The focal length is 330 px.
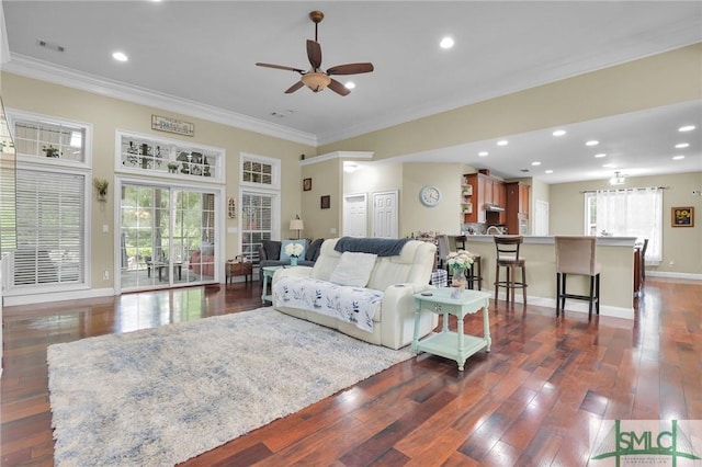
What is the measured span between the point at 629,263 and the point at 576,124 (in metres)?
2.03

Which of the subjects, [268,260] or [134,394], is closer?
[134,394]

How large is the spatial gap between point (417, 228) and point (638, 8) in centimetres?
482

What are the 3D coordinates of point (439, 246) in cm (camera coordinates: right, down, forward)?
(158, 23, 587)

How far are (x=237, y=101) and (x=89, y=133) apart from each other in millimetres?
2438

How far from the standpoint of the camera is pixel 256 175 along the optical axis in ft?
24.6

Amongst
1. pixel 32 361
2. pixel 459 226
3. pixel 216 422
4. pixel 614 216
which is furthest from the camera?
pixel 614 216

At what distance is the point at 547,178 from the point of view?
9469mm

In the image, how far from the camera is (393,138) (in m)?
6.84

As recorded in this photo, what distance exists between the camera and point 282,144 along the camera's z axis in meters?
7.82

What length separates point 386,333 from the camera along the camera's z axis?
3.06 metres

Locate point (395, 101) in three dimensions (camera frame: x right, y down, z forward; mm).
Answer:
(823, -2450, 6086)

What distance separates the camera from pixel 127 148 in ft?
19.1

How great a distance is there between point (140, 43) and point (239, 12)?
1.66 meters

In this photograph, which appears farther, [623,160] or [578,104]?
[623,160]

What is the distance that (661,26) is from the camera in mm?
3783

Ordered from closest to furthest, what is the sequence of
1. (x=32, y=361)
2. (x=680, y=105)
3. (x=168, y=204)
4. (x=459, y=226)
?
(x=32, y=361), (x=680, y=105), (x=168, y=204), (x=459, y=226)

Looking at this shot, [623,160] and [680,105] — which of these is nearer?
[680,105]

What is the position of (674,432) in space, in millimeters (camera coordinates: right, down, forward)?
(1820, 1122, 1850)

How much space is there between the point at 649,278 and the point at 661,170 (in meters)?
2.71

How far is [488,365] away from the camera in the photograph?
276cm

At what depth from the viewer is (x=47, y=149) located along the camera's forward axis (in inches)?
199

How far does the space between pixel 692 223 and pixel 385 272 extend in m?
9.36
